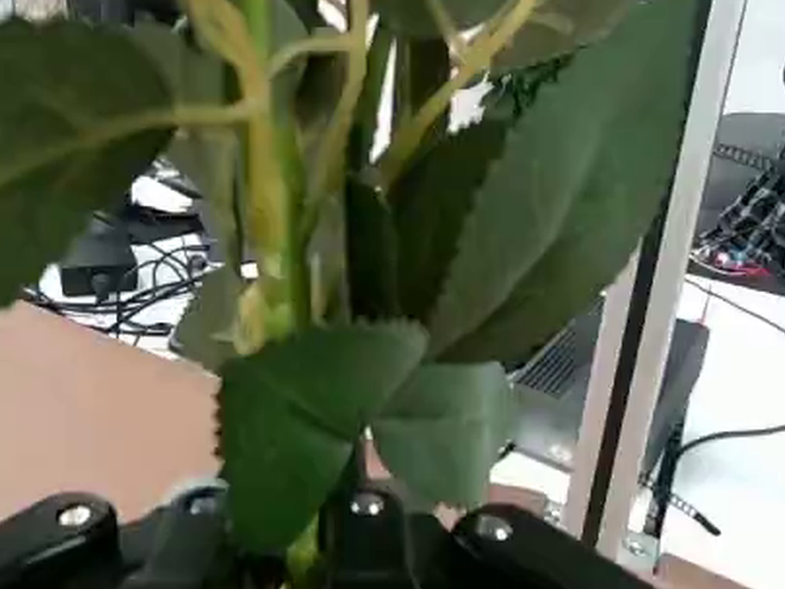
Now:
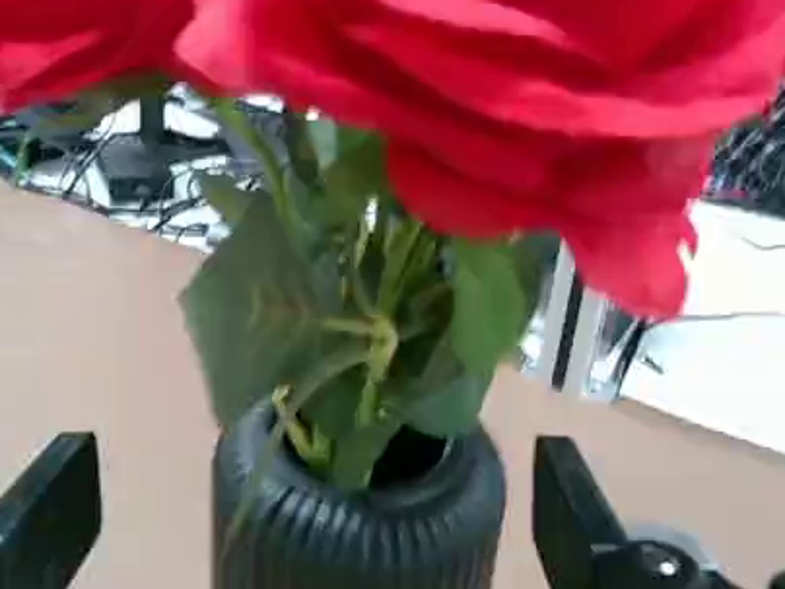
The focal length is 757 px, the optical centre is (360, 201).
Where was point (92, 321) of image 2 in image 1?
[21, 463]
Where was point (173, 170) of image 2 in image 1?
[138, 252]
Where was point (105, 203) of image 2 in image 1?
[57, 296]
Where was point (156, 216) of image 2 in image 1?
[113, 312]
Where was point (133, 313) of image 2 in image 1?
[72, 450]
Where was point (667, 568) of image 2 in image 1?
on the gripper
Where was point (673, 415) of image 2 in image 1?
[728, 581]
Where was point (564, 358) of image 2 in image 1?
[593, 512]
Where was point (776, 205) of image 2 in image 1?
out of view
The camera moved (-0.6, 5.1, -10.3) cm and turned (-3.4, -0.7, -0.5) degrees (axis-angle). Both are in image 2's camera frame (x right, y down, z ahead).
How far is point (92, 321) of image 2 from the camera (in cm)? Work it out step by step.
Match in image 1: (21, 463)
Lens distortion: small
Corrected for the turn = (21, 463) rotated by (3.4, 0.7, 0.5) degrees = (36, 410)
Shift in y = 410 − 321 = 89 px
Pixels from centre = 410 − 201 = 209 px
Depth = (focal length × move down − pixels from centre × move ahead) ÷ shift = (757 × 5.1 − 209 × (-10.3)) ÷ 89 = (3860.7 − (-2152.7)) ÷ 89 = 6013.4 ÷ 89 = 67.6 cm
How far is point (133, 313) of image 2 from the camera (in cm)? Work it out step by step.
Match in image 1: (72, 450)
Lens distortion: small
Corrected for the turn = (72, 450) rotated by (3.4, 0.7, 0.5) degrees = (85, 398)
Shift in y = 398 − 313 = 85 px
Pixels from centre = 398 − 201 = 197 px
Depth = (focal length × move down − pixels from centre × move ahead) ÷ shift = (757 × 5.1 − 197 × (-10.3)) ÷ 85 = (3860.7 − (-2029.1)) ÷ 85 = 5889.8 ÷ 85 = 69.3 cm
